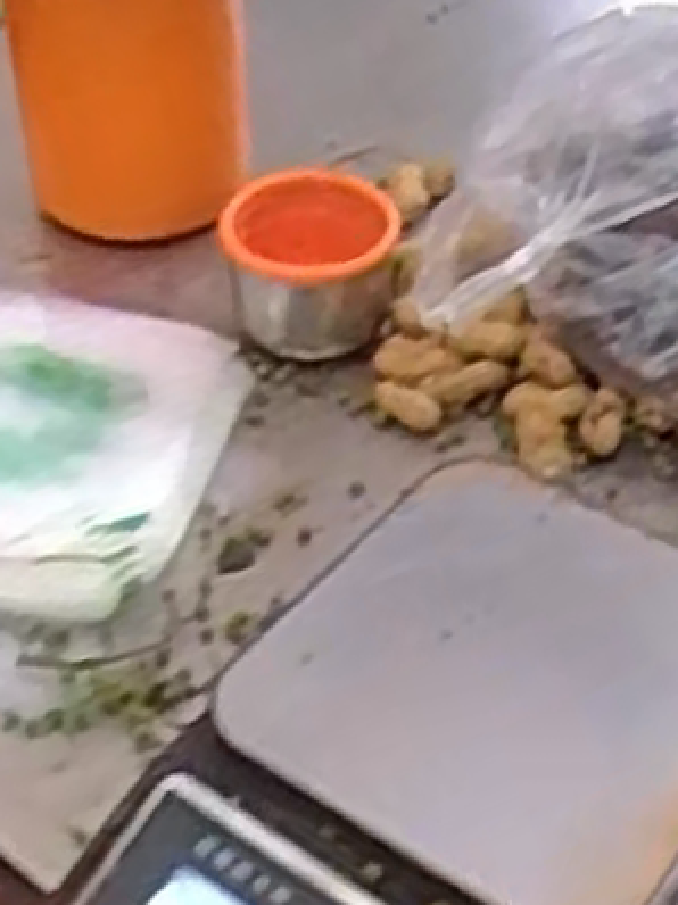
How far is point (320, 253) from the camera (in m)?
0.657
